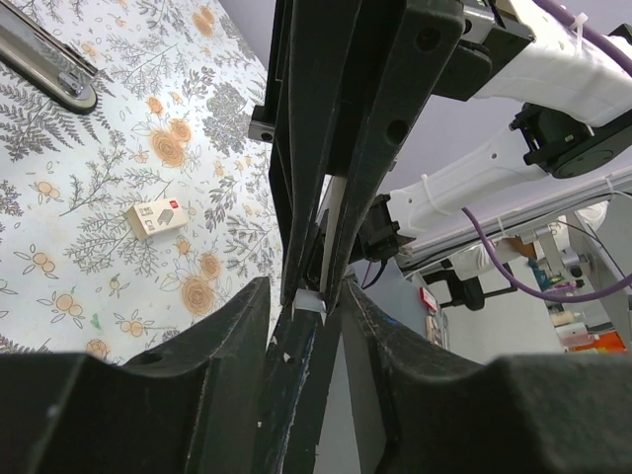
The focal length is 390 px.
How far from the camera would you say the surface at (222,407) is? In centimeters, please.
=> 7.5 cm.
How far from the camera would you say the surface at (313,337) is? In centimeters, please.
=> 53.2 cm.
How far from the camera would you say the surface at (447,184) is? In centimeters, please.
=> 49.7 cm.
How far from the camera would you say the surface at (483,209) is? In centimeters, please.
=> 85.1 cm.
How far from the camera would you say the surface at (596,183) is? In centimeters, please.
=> 74.1 cm.
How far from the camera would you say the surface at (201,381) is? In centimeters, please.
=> 6.1 cm.
